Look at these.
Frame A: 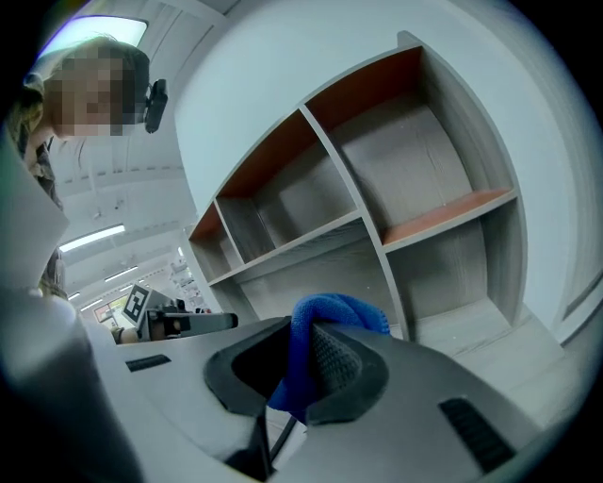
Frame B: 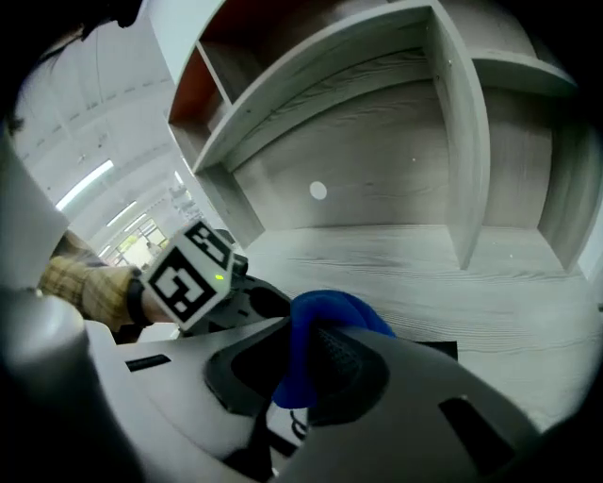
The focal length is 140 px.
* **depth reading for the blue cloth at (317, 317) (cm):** 8.9
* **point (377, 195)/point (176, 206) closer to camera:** point (377, 195)
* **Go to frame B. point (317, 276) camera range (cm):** 27.0
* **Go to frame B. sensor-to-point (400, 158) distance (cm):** 21.1
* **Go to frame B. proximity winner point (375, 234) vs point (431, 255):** point (431, 255)
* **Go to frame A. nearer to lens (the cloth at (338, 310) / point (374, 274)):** cloth at (338, 310)
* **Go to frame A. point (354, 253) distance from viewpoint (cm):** 34.3
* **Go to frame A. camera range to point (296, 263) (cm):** 43.9
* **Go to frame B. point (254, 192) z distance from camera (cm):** 49.3
